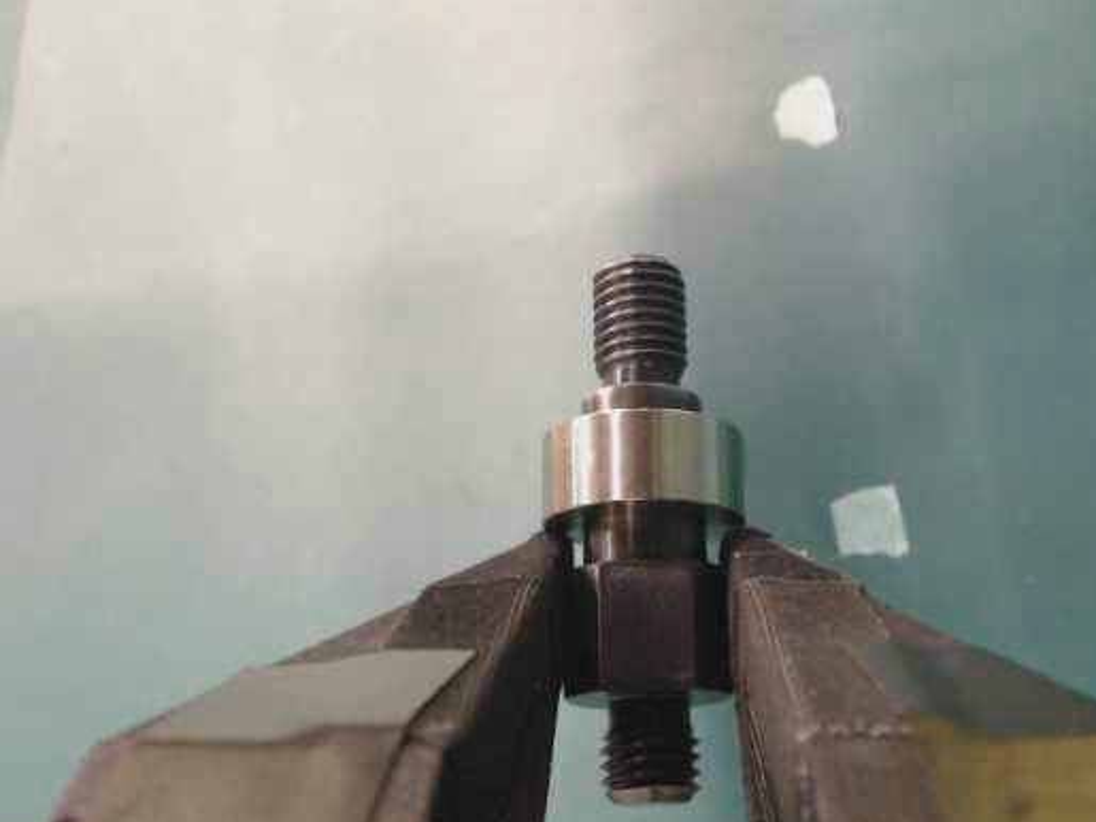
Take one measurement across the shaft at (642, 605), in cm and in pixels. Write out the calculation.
Real span: about 6.3 cm
Edges: (642, 256), (642, 801)
Span in pixels = 801 - 256 = 545 px
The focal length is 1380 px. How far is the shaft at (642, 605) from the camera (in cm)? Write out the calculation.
Distance from the camera = focal length * real span / span in pixels = 1380 * 6.3 / 545 = 16.0 cm
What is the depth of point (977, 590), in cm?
23.4
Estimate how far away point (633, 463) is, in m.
0.15
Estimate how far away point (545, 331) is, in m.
0.26
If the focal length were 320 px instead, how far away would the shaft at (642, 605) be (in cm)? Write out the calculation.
Distance from the camera = focal length * real span / span in pixels = 320 * 6.3 / 545 = 3.7 cm
